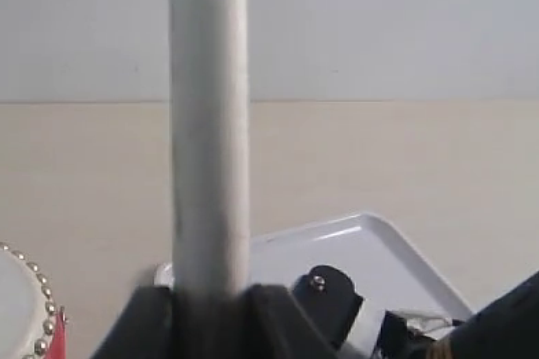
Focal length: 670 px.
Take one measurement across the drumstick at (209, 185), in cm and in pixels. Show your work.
Real size ≈ 1.3 cm
Endpoints: (174, 186), (248, 185)
Size in pixels = √((248 − 174)² + (186 − 185)²) = 74 px
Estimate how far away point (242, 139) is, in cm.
11.4
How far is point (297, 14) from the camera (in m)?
0.728
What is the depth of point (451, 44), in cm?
82.0
